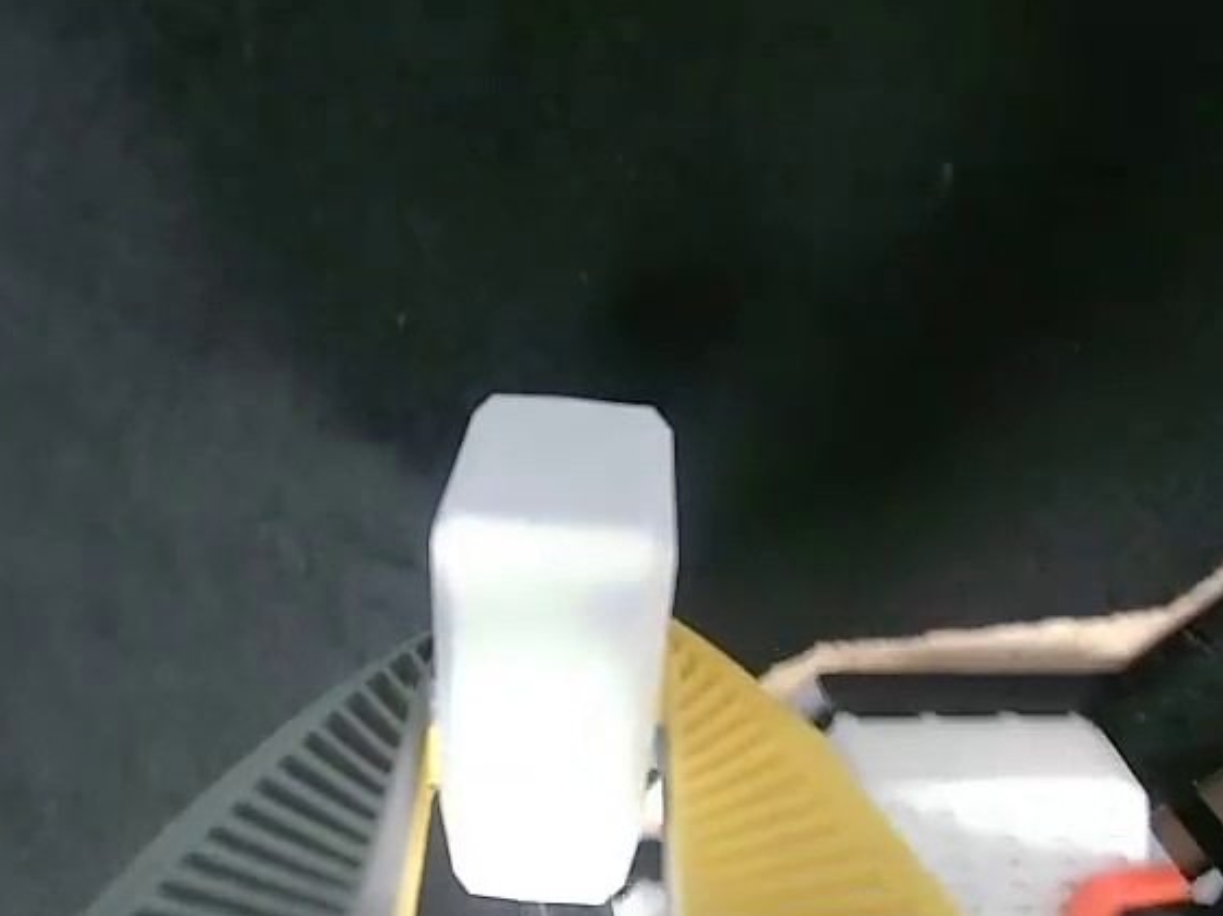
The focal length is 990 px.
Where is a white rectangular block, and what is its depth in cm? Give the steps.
Location: (553, 538)
Edge pixels: (436, 649), (662, 649)
Size in the image = 662 - 436 = 226 px
Actual size ≈ 2.4 cm
Depth = focal length × actual size / size in the image = 990 × 2.4 / 226 = 10.5 cm
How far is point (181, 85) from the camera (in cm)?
10.3
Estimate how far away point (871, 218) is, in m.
0.121
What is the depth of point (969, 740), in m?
0.175
